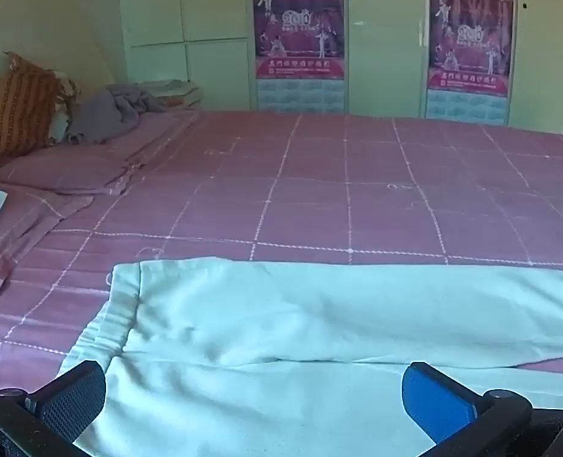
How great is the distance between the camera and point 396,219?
30.57 inches

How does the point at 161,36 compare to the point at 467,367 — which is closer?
the point at 467,367

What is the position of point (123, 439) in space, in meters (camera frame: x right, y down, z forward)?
(-0.152, 0.204, 0.387)

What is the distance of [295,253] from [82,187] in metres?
0.519

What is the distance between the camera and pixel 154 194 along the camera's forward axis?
907mm

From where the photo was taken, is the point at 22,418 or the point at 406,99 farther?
the point at 406,99

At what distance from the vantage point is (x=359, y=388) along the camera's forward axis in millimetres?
453

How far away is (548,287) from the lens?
1.891 feet

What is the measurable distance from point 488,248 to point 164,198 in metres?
0.613

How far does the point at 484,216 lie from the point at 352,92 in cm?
126.7

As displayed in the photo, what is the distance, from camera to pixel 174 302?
589mm

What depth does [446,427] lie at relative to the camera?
0.355 feet

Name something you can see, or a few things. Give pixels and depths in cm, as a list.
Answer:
- bed (377, 190): 88.6 cm

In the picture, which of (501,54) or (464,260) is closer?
(464,260)

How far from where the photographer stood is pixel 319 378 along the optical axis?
0.470 metres

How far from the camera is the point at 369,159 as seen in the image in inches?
41.36

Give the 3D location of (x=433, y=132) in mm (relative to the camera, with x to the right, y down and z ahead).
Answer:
(445, -282, 1259)

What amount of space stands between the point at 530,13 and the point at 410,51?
0.611 meters
